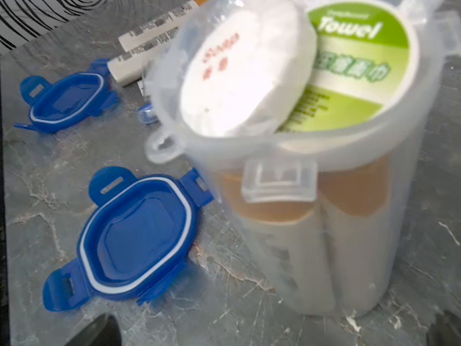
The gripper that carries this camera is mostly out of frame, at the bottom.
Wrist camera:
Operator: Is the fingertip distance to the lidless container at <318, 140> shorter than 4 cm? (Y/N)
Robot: N
